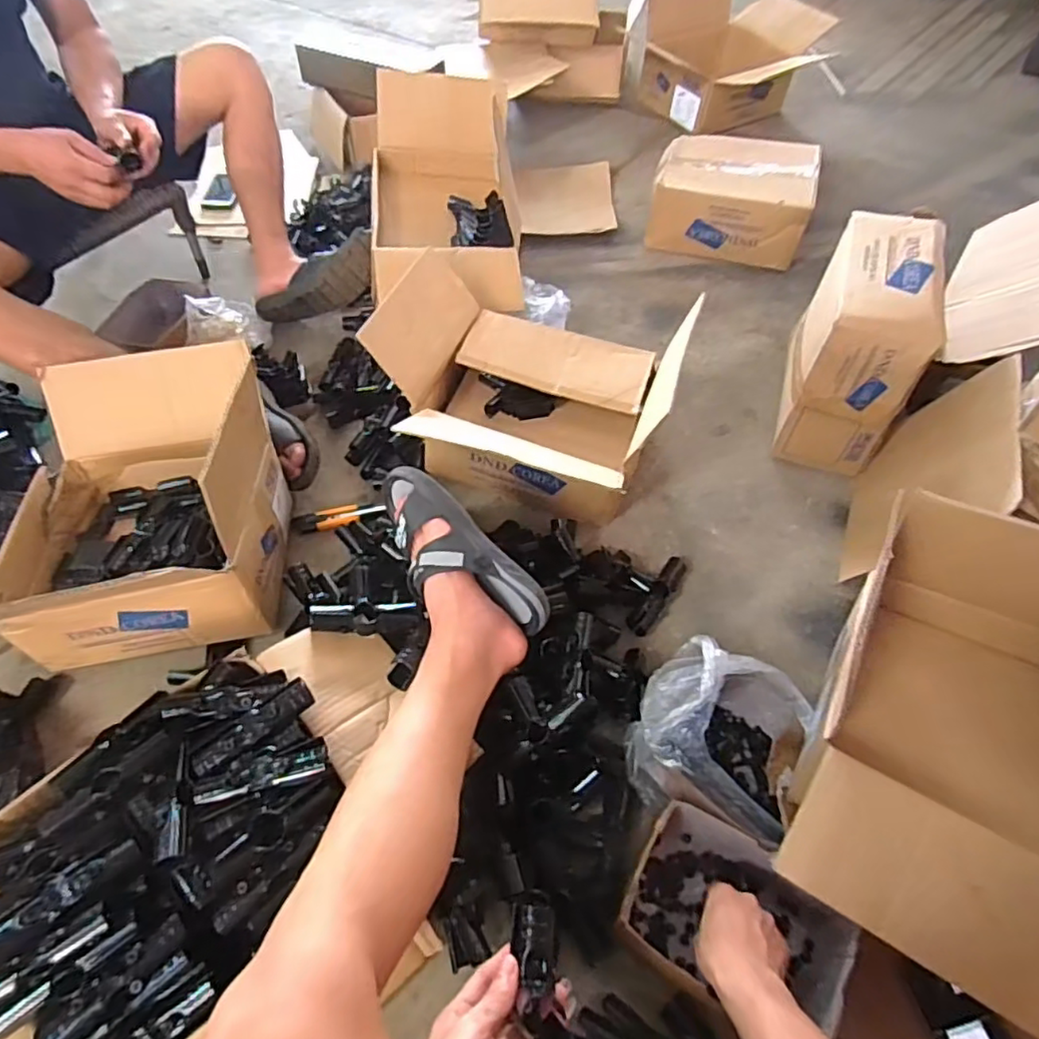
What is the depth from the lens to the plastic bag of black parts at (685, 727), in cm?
75.1
